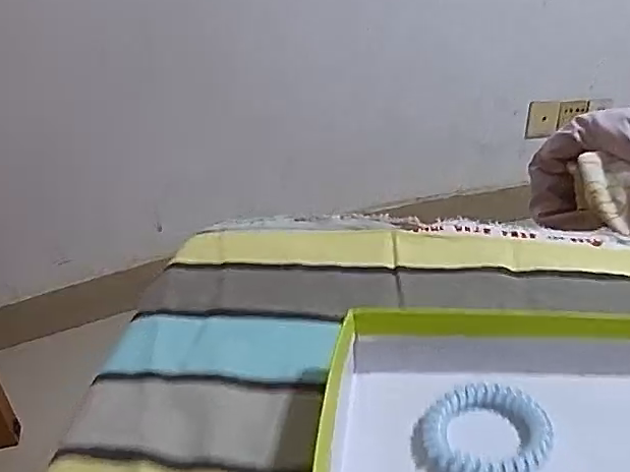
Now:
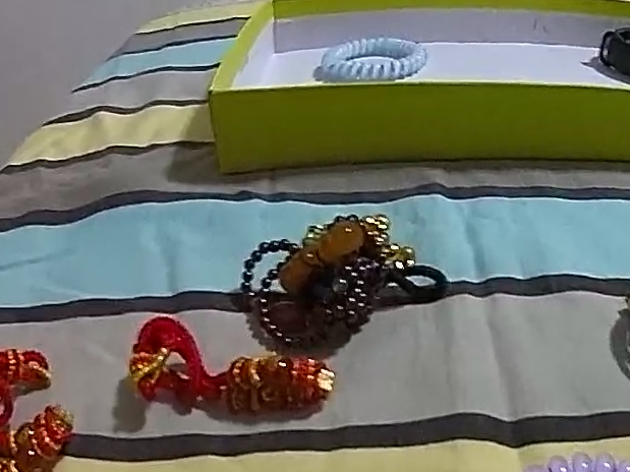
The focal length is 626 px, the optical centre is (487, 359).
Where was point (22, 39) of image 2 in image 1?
[60, 133]
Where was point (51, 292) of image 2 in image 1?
out of view
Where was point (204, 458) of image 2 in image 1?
out of view
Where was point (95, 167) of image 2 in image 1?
out of view
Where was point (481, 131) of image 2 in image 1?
out of view
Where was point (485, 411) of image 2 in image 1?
out of view
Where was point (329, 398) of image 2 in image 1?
out of view
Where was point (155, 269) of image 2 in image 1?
out of view
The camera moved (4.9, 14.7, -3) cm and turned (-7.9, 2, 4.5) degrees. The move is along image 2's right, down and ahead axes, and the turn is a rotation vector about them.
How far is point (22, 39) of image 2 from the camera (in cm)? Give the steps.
In image 1: (60, 133)
Lens distortion: too large to triangulate
Depth ≈ 81.6 cm
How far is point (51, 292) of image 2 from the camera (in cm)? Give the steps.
In image 1: out of view, so can't triangulate
Depth ≈ 16.7 cm
